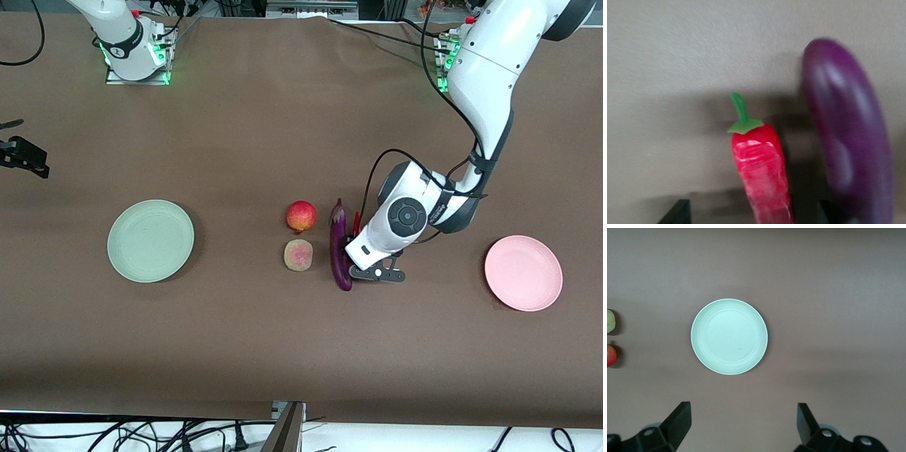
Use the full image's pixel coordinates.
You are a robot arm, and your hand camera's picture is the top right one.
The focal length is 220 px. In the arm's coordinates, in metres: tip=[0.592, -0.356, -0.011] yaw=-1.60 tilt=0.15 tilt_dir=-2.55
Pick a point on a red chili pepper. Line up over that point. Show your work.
Red chili pepper: at (764, 194)
Spot straight below the gripper: (754, 205)
Error right in the picture ≈ 0.006 m
Error up in the picture ≈ 0.020 m
Picture right, in the arm's axes = (cos(yaw), sin(yaw)) = (cos(-1.60), sin(-1.60)) = (-0.029, -1.000)
Picture up, in the arm's axes = (-sin(yaw), cos(yaw)) = (1.000, -0.029)
Move = error right · picture right + error up · picture up = 0.006 · (-0.029, -1.000) + 0.020 · (1.000, -0.029) = (0.020, -0.007) m
Goal = tip + move = (0.592, -0.356) + (0.020, -0.007) = (0.612, -0.363) m
Length of the move = √(0.020² + (-0.007)²) = 0.021 m
Lined up already (within 0.02 m)? 0.021 ≥ 0.02, so no
